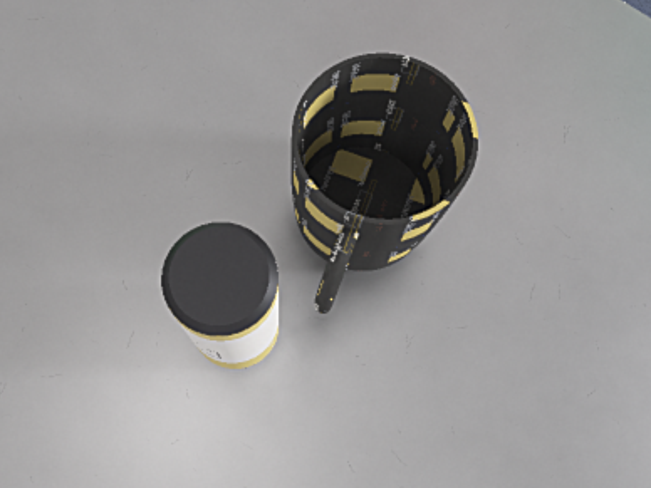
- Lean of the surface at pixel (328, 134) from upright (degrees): 3
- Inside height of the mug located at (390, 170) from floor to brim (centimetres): 11
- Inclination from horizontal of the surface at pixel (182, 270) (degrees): 0
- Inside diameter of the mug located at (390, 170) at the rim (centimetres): 9
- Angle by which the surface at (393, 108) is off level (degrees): 88
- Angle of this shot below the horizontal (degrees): 73
